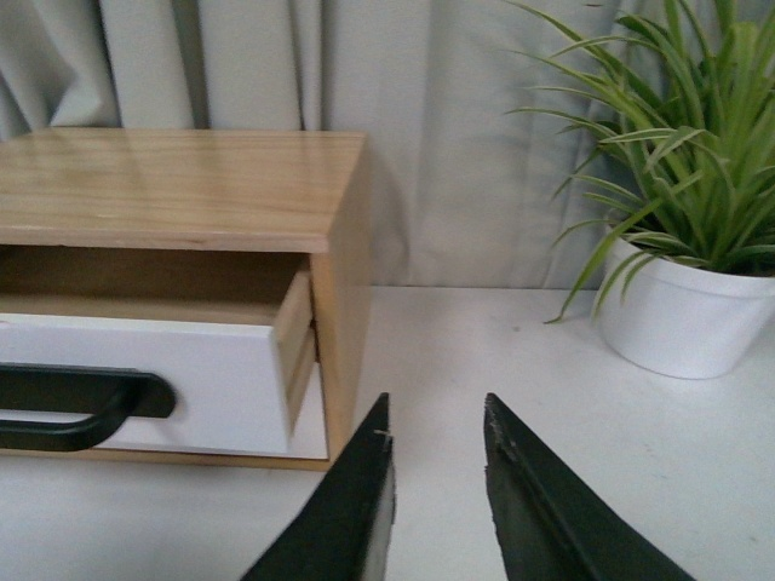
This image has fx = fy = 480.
In the photo, the drawer seen at <240, 378> is found to the left of the gripper.
The left/right displacement of the handle seen at <109, 393> relative to the tool tip is 14 cm to the left.
